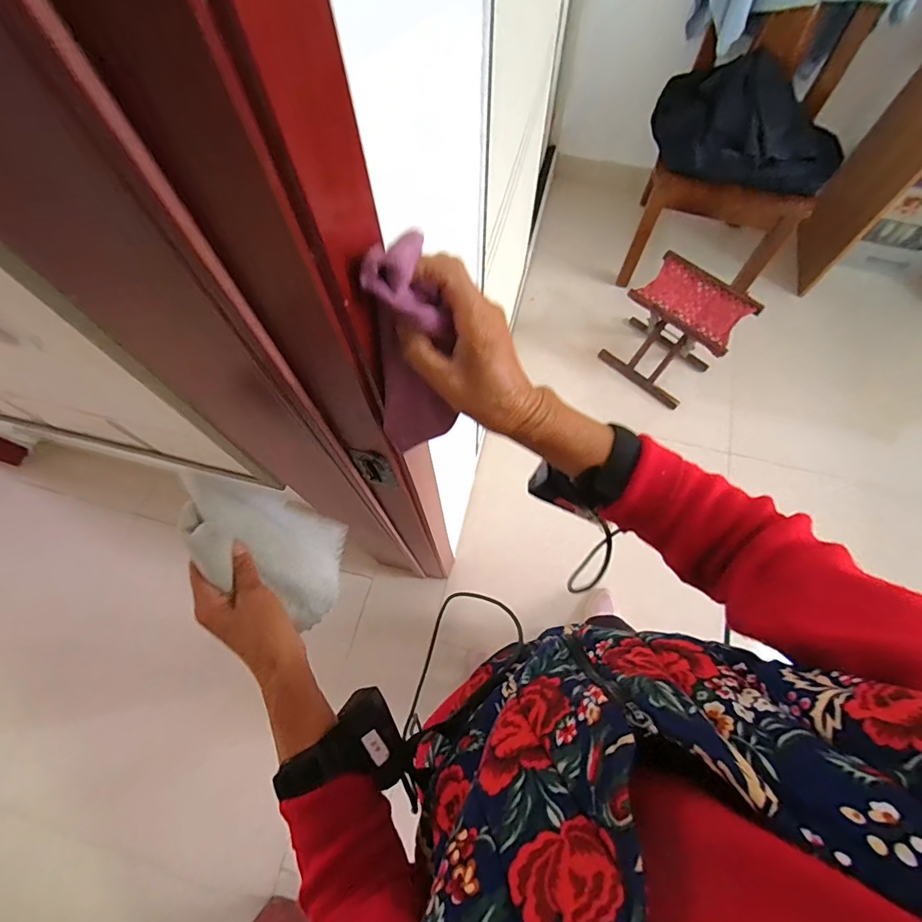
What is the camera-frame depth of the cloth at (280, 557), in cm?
45.7
